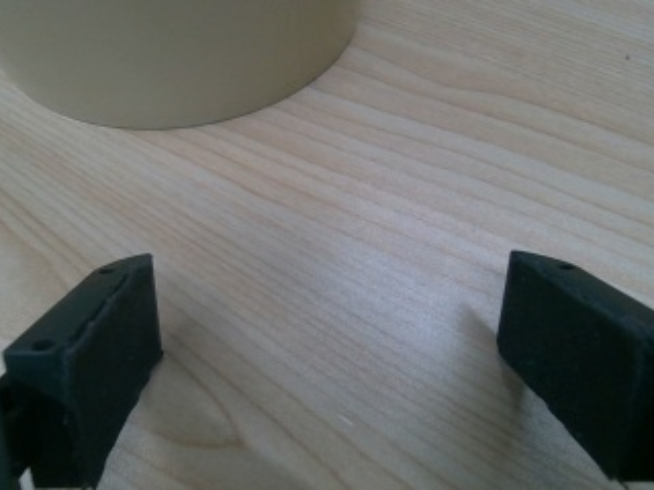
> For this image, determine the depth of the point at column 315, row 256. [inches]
Looks like 4.5 inches.
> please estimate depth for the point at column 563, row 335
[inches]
Depth: 2.9 inches.
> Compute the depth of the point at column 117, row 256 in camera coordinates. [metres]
The camera is 0.109 metres from the point at column 117, row 256.
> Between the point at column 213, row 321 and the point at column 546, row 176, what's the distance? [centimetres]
It's about 10.0 centimetres.
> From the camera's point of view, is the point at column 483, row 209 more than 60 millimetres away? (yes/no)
yes
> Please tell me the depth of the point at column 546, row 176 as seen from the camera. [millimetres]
Around 131 millimetres.
